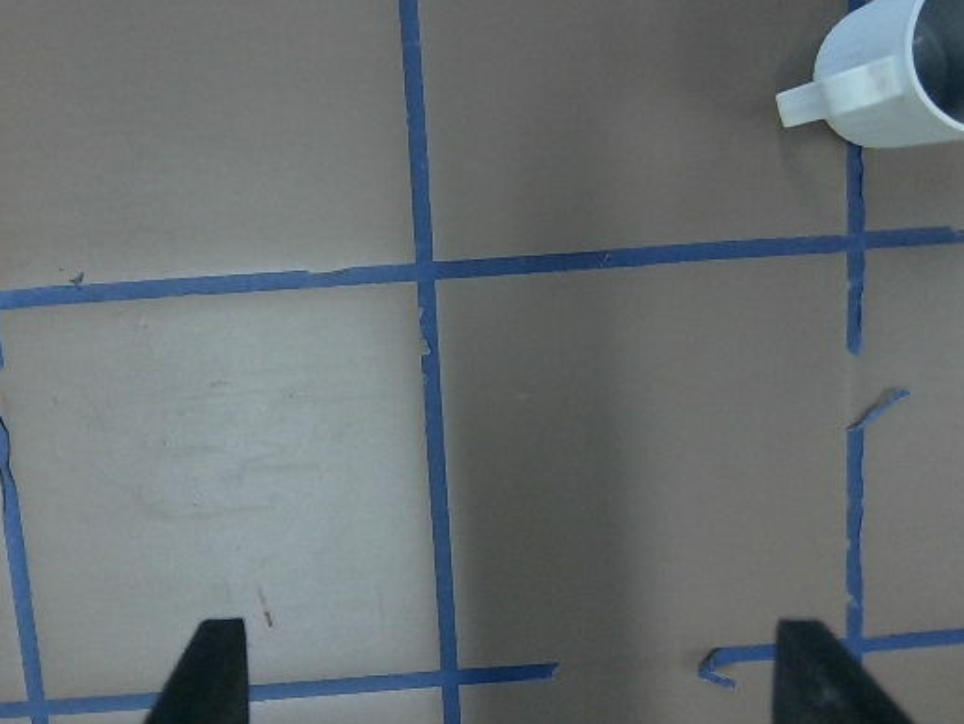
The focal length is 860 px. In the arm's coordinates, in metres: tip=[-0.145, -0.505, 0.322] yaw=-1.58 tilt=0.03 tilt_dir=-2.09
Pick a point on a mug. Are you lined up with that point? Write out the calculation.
Mug: pixel (890, 73)
Where the gripper would land: (446, 364)
Error right in the image: about 0.194 m
Error up in the image: about 0.141 m
Image right, in the arm's axes = (cos(yaw), sin(yaw)) = (cos(-1.58), sin(-1.58)) = (-0.009, -1.000)
Image up, in the arm's axes = (-sin(yaw), cos(yaw)) = (1.000, -0.009)
Move = error right * image right + error up * image up = 0.194 * (-0.009, -1.000) + 0.141 * (1.000, -0.009) = (0.139, -0.195) m
New position = tip + move = (-0.145, -0.505) + (0.139, -0.195) = (-0.006, -0.700) m
Length of the move = sqrt(0.139^2 + (-0.195)^2) = 0.239 m
Lined up (within 0.02 m)? 0.239 >= 0.02, so no
